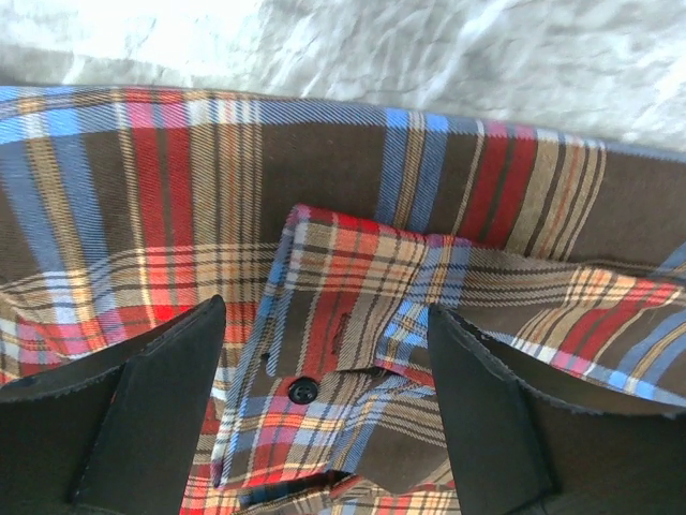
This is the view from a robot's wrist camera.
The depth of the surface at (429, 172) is 14.7 centimetres.
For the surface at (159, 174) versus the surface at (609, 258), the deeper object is the surface at (609, 258).
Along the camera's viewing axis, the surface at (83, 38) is 12.9 centimetres out.
